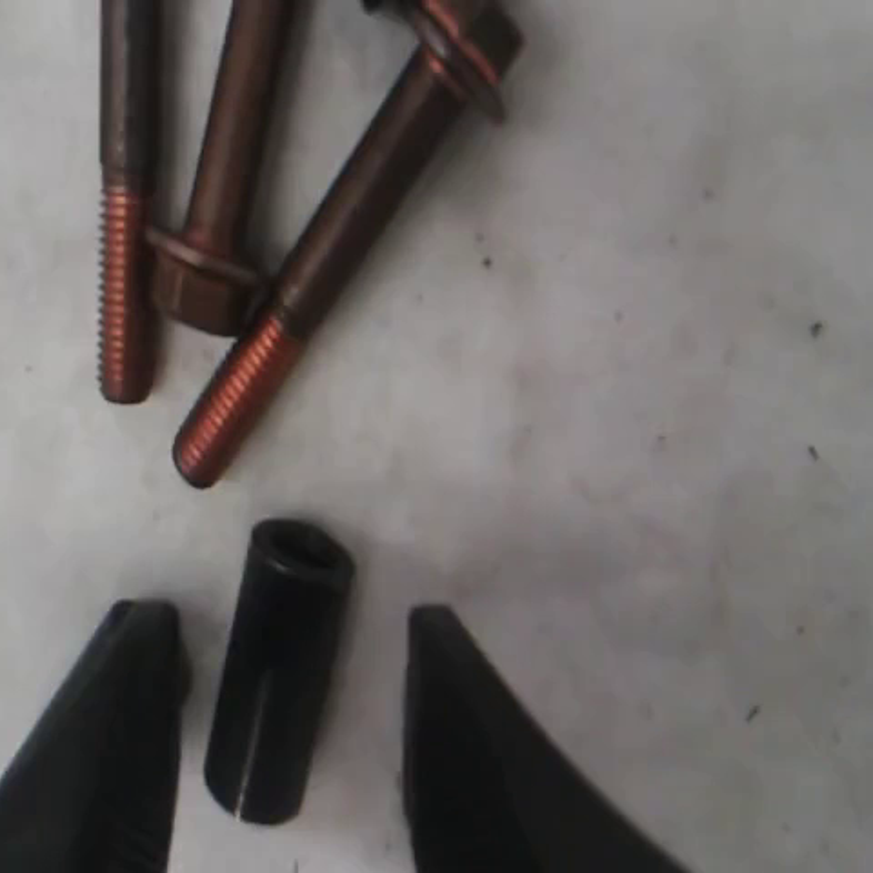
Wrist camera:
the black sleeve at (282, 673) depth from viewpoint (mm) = 133
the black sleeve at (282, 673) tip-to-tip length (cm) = 5
